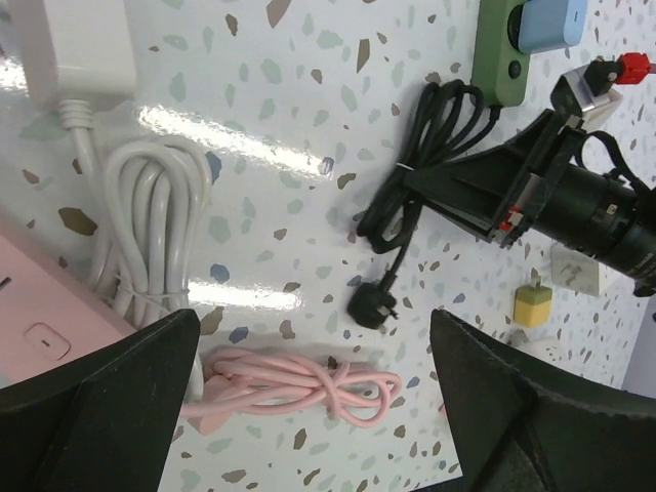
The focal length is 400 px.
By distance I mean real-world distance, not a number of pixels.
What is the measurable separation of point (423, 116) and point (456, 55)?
8.0 cm

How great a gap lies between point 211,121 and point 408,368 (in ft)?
0.99

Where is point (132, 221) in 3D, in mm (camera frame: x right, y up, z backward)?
(-101, 14, -199)

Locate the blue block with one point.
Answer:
(550, 23)

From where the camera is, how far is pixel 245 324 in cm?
30.2

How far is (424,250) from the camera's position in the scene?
390 mm

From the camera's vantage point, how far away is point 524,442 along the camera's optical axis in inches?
3.04

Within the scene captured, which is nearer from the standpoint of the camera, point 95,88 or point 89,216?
point 95,88

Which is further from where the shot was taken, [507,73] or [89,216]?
[507,73]

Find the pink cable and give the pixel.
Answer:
(298, 384)

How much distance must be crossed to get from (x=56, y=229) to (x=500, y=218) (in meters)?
0.29

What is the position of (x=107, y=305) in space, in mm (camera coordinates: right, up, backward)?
(-114, -28, -198)

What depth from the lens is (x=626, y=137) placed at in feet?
1.86

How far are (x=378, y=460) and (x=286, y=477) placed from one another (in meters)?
0.11

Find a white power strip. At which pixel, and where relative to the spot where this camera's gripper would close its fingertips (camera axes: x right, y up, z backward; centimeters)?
(77, 46), offset (-9.6, 10.7, -1.2)

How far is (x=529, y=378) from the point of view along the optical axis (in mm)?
82

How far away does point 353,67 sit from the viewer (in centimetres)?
30.6

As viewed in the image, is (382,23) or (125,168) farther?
(382,23)

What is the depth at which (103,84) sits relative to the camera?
0.17 m

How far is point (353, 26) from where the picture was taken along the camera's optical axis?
298mm

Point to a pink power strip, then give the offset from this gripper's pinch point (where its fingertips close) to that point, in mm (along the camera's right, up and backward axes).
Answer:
(41, 328), offset (-123, -11, -28)
